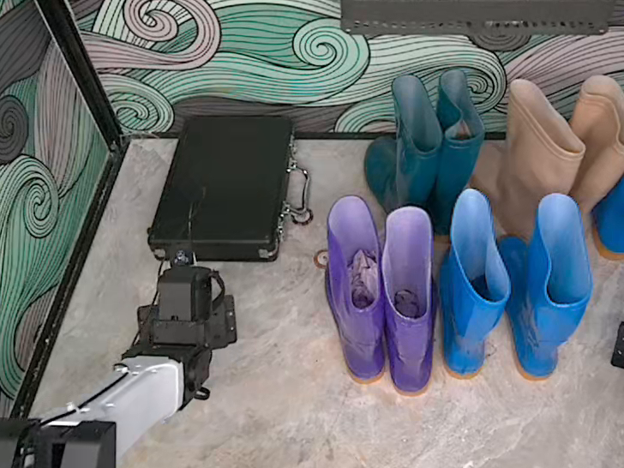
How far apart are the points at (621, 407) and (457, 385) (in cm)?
23.4
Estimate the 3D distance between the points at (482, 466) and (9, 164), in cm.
82.1
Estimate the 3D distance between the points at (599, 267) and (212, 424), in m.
0.66
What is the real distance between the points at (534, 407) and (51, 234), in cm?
83.4
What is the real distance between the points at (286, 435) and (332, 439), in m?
0.06
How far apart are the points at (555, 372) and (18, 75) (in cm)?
93.3
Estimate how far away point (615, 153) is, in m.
0.87
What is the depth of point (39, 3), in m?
1.01
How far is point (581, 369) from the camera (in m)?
0.93
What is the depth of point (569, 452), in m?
0.85
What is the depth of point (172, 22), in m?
1.09
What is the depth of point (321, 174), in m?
1.18
